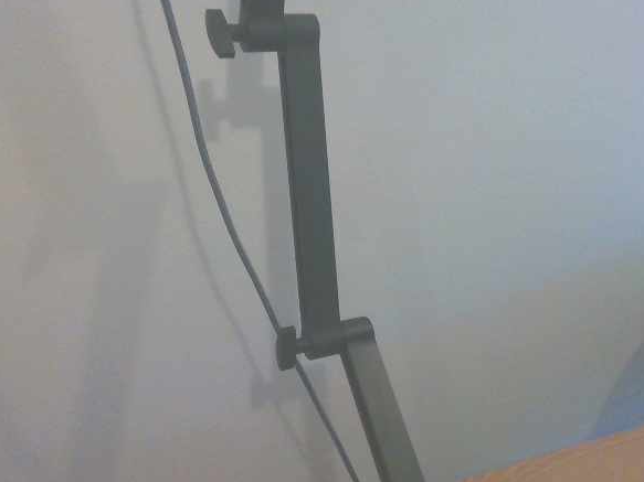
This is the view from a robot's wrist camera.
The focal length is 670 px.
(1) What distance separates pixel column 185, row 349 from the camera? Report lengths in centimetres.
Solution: I'd say 67.3 cm.
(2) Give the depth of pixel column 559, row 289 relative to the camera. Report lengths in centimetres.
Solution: Its depth is about 84.6 cm.
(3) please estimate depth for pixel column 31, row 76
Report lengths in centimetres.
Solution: About 54.2 cm from the camera.
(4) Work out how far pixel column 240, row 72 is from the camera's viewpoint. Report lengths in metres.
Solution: I'd estimate 0.598 m.
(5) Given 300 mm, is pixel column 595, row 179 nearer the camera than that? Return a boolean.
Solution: false
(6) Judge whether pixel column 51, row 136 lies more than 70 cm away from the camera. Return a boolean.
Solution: false
